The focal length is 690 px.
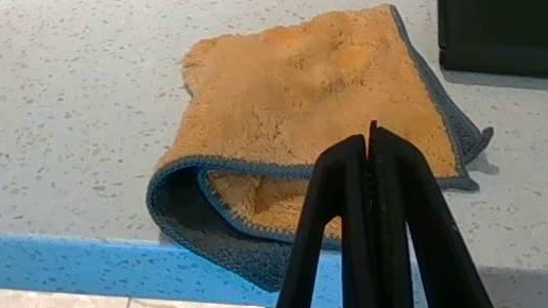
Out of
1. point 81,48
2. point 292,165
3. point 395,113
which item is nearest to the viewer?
point 292,165

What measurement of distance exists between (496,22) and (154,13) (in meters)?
0.209

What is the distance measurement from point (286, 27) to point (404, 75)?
8.1 cm

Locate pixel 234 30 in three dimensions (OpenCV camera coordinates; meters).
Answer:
(-0.023, -0.073, 0.415)

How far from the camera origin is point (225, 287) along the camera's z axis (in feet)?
0.991

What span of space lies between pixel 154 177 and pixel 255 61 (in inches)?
3.58

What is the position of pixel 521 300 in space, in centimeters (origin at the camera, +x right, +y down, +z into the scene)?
(10.8, 6.4, 28.9)

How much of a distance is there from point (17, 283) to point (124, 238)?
61mm

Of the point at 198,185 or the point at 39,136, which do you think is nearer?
the point at 198,185

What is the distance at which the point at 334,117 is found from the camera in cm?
32.8

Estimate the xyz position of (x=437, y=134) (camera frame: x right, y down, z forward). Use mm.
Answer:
(79, -9, 328)

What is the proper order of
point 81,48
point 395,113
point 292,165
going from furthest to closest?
point 81,48, point 395,113, point 292,165

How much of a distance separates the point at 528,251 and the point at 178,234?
15.0cm

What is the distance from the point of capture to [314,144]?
304 mm

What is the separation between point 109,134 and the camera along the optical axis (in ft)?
1.150

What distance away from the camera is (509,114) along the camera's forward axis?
0.354 metres

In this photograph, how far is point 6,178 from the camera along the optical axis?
329 millimetres

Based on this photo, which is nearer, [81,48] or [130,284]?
[130,284]

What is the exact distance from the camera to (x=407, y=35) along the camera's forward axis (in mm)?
408

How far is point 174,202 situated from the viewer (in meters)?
0.293

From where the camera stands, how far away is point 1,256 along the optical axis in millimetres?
308

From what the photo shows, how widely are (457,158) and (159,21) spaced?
0.206 metres

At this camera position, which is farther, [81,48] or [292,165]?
[81,48]
